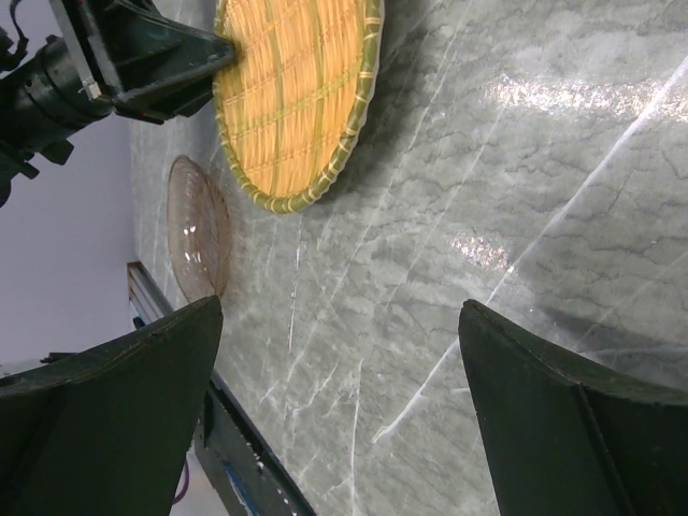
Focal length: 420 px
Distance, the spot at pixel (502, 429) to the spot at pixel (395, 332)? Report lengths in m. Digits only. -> 0.116
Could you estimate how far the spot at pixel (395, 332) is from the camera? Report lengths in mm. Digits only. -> 219
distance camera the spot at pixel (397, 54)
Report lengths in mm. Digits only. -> 195
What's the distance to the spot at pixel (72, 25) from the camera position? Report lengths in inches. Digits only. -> 10.7
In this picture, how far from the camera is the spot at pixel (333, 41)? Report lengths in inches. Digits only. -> 8.4
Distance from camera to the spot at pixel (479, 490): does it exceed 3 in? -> Yes
